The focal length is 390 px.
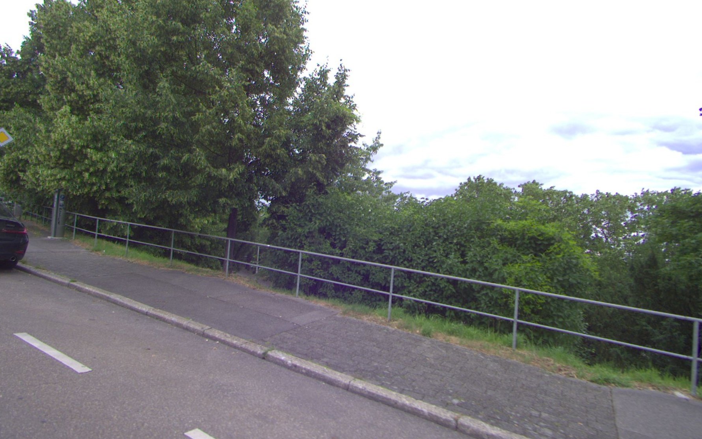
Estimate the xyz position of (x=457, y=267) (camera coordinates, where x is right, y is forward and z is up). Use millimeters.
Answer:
(2250, 8242, -977)

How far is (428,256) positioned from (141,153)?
6596 mm

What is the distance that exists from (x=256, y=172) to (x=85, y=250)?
6.26 meters

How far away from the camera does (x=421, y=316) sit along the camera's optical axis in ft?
27.9

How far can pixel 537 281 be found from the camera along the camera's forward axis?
7.13 m

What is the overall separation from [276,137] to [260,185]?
1128 millimetres

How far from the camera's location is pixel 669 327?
13925 millimetres

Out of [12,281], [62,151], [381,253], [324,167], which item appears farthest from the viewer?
[62,151]

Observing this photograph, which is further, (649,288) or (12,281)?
(649,288)

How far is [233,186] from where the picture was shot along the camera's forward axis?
28.0 ft

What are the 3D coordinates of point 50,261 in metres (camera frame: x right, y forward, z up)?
(-7.15, 9.11, -0.97)

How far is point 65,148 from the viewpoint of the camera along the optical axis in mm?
12294

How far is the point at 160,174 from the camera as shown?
8.40 meters

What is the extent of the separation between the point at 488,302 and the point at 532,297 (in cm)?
87

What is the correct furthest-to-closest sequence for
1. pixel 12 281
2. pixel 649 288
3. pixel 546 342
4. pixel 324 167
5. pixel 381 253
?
pixel 649 288 > pixel 324 167 > pixel 381 253 > pixel 546 342 > pixel 12 281

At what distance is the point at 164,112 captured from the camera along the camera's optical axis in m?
8.27

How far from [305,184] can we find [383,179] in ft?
33.2

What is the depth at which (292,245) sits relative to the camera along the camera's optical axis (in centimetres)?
888

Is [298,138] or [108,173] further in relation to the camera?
[108,173]

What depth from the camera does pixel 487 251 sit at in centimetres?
823

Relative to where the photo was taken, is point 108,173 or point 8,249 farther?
point 108,173

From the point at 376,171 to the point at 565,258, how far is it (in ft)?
40.8

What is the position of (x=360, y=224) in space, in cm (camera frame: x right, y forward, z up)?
(22, 879, -11)
